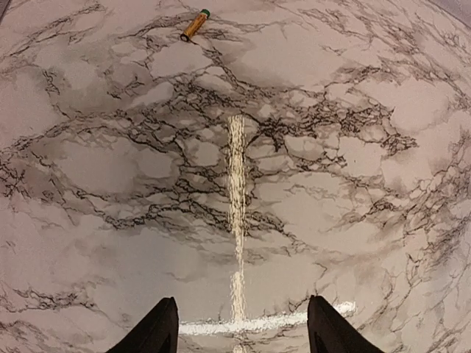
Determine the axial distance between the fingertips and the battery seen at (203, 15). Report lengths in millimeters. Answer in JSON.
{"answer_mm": 197}
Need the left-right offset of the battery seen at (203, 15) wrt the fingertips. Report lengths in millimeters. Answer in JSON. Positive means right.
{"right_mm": -39}
